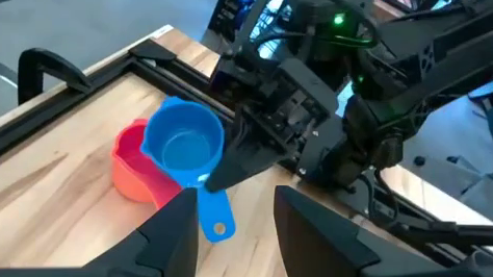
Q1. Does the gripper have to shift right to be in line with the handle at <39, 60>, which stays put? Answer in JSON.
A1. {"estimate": false}

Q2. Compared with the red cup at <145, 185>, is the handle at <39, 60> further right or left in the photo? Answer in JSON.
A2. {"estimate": "left"}

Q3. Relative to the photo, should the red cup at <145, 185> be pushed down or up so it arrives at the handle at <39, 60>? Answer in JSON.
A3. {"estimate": "up"}

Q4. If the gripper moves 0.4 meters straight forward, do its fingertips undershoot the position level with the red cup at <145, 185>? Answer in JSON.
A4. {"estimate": false}

